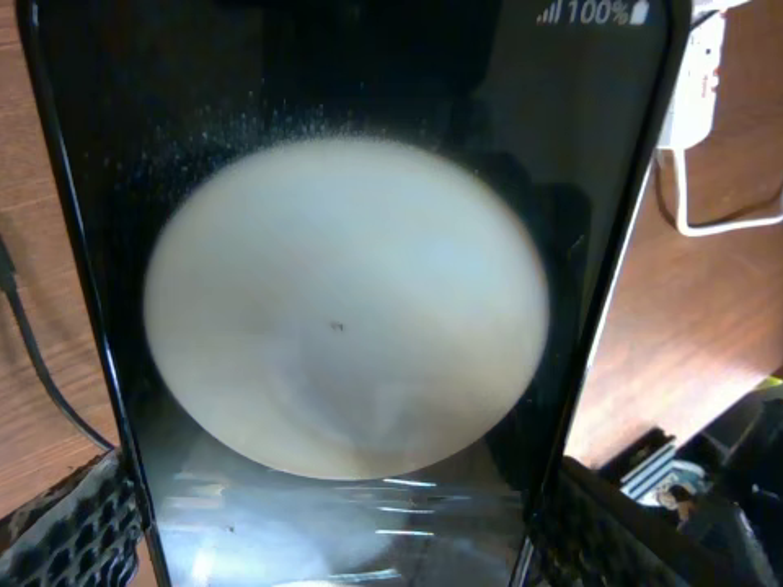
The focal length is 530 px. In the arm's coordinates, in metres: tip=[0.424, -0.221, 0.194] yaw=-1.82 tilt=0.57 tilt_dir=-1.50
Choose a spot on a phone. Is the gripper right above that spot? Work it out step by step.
Phone: at (509, 88)
Spot straight below the gripper: (344, 481)
Error right in the image ≈ 0.009 m
Error up in the image ≈ 0.065 m
Image right, in the arm's axes = (cos(yaw), sin(yaw)) = (cos(-1.82), sin(-1.82)) = (-0.247, -0.969)
Image up, in the arm's axes = (-sin(yaw), cos(yaw)) = (0.969, -0.247)
Move = error right · image right + error up · image up = 0.009 · (-0.247, -0.969) + 0.065 · (0.969, -0.247) = (0.061, -0.025) m
Target = tip + move = (0.424, -0.221) + (0.061, -0.025) = (0.485, -0.246) m
Distance to move = √(0.061² + (-0.025)²) = 0.066 m
Lined up (within 0.02 m)? 0.066 ≥ 0.02, so no
